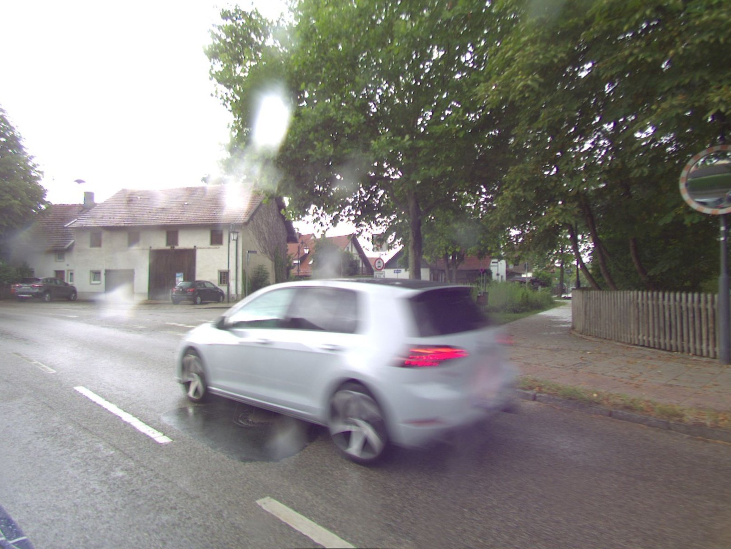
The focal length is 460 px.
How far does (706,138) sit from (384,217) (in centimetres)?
1102

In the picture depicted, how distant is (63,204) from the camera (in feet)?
139

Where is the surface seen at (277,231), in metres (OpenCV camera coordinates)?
(-7.44, -3.56, 38.15)

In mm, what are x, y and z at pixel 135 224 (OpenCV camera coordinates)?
(-16416, -3464, 31620)

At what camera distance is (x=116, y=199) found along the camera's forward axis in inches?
1438

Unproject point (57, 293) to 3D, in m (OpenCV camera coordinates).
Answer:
(-20.31, 1.21, 29.04)

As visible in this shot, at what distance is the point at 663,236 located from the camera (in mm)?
10697

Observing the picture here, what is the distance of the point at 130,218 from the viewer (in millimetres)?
32703

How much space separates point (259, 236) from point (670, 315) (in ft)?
96.3

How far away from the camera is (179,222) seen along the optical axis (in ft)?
102

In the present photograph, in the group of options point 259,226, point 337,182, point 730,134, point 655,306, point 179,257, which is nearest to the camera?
point 730,134

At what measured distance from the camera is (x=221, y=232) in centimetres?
3114

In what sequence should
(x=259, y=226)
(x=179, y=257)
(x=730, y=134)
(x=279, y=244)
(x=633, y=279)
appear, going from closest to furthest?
(x=730, y=134)
(x=633, y=279)
(x=179, y=257)
(x=259, y=226)
(x=279, y=244)

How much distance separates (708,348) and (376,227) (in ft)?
36.8

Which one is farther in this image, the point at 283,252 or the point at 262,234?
the point at 283,252

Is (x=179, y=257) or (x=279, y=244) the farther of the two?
(x=279, y=244)

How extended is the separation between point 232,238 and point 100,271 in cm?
1052

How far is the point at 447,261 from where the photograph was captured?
43641mm

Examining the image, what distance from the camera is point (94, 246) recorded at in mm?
32577

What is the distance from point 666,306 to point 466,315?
22.0ft

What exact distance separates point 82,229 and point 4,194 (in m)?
4.91

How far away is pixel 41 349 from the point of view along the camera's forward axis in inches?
379
